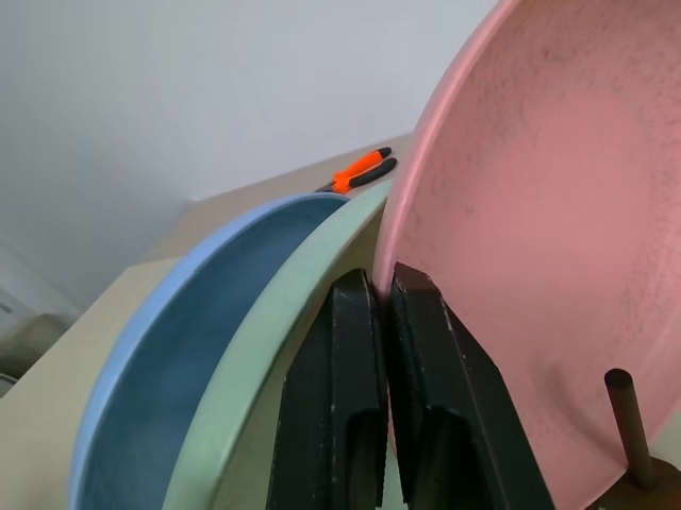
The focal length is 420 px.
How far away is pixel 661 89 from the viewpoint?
0.452 ft

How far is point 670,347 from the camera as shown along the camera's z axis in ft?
0.582

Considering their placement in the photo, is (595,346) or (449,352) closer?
(449,352)

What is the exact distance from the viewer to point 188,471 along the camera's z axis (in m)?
0.075

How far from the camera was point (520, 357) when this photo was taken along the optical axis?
0.139 meters

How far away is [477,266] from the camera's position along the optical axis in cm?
11.8

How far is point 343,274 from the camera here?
0.092m

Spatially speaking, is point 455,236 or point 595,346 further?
point 595,346

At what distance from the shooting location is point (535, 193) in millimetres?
127

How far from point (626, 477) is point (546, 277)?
0.341 ft

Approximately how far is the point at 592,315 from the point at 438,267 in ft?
0.301

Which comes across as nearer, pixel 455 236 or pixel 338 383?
pixel 338 383

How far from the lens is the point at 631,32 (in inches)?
4.88

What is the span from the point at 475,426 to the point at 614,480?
0.156 m

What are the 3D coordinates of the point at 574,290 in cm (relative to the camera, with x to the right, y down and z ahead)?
(8.6, 1.3, 15.0)

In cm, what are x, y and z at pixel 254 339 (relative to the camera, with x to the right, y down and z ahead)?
(-1.7, 1.8, 8.7)

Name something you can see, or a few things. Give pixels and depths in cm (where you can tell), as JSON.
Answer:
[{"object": "pink plate", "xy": [553, 211], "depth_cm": 13.3}, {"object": "green plate", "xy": [267, 360], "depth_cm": 8.2}, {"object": "rack peg", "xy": [629, 426]}]

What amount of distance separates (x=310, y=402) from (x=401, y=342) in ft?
0.063
